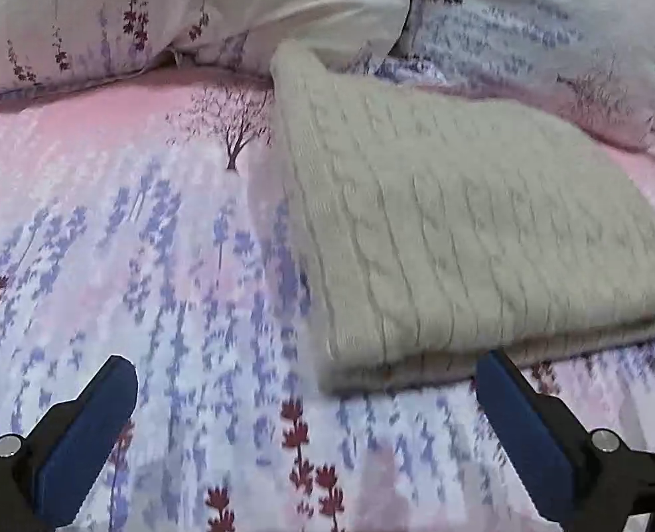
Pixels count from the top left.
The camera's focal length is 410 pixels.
1. Estimate the depth separation of the spot at x=650, y=347 relative to the folded sweater located at x=448, y=233. A rough figure will do.
2 inches
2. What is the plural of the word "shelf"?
Shelves
3. Please tell me the depth of the spot at x=439, y=529 as seen from the camera. A rough figure will do.
5 inches
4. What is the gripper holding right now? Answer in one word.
Nothing
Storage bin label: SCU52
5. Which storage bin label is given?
The storage bin label is SCU52.
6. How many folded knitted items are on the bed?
There is one folded knitted item.
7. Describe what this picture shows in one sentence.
A folded beige cable-knit item lies on a bed with a pink and purple floral sheet, with pillows behind it and two gripper fingers in front.
